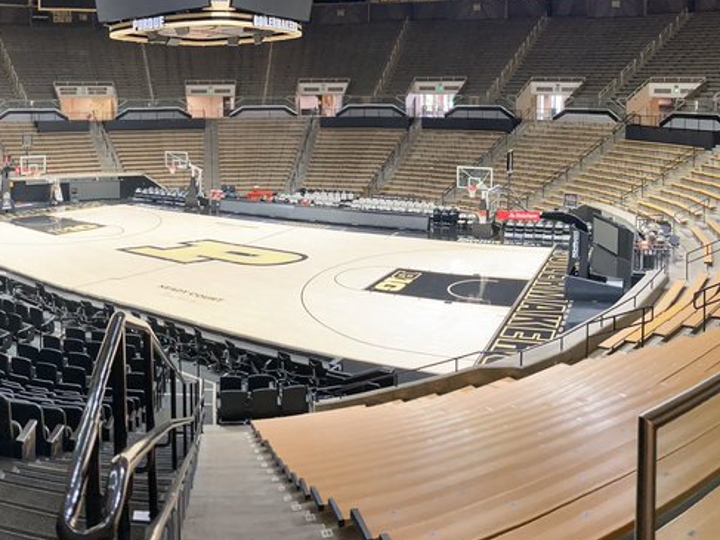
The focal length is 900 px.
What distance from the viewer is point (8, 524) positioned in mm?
3777

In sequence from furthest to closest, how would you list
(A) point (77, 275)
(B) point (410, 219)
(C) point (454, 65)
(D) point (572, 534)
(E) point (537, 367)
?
(C) point (454, 65) → (B) point (410, 219) → (A) point (77, 275) → (E) point (537, 367) → (D) point (572, 534)

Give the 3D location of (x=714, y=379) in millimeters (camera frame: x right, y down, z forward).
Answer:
(865, 267, 2231)

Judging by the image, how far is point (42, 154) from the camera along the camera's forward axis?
39.1 m

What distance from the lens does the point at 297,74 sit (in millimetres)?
44393

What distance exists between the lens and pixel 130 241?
2755 cm

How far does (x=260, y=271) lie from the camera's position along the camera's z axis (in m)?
23.0

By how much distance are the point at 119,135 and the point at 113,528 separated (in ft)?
136

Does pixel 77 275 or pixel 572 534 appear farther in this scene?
pixel 77 275

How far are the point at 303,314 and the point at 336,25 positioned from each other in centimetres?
3058

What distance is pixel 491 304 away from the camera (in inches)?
767

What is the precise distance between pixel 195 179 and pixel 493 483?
32596 millimetres

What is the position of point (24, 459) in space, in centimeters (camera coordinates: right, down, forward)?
(-206, 116, 542)

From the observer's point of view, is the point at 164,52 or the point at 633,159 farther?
the point at 164,52

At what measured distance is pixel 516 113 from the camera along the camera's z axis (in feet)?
126

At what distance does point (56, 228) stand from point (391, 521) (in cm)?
2798

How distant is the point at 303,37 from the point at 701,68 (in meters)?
19.5

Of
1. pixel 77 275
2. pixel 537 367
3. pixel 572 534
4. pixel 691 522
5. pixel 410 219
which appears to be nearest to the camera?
pixel 691 522

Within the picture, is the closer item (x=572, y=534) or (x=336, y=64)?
(x=572, y=534)

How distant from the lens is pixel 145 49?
45602 millimetres

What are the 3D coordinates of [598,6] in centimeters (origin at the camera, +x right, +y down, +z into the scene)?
(1075, -1195, 4106)

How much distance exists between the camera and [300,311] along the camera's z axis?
18.7 metres

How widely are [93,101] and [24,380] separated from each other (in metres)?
36.5
